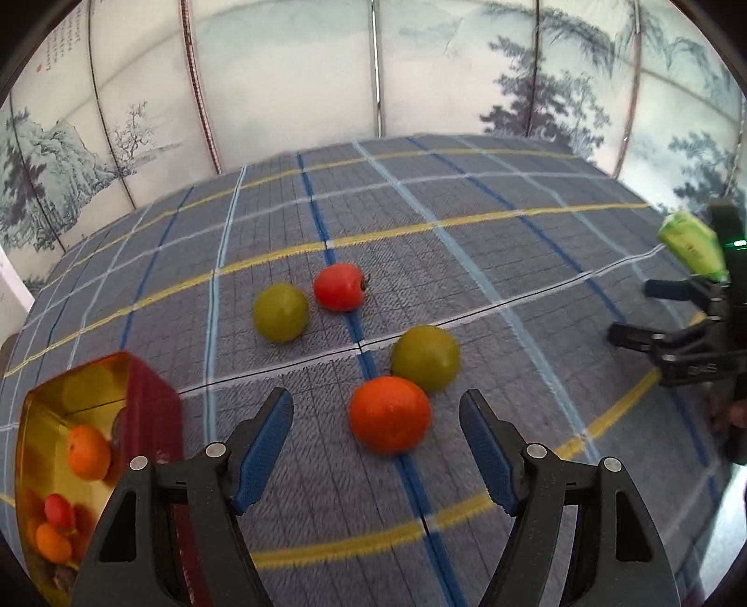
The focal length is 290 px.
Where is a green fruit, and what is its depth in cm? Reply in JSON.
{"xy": [426, 357], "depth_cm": 13.4}
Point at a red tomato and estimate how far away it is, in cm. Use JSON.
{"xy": [339, 285], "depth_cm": 17.6}
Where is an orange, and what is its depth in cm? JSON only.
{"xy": [391, 414], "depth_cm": 11.5}
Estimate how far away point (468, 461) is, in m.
0.125
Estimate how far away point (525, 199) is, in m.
0.301
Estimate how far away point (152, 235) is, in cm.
30.7
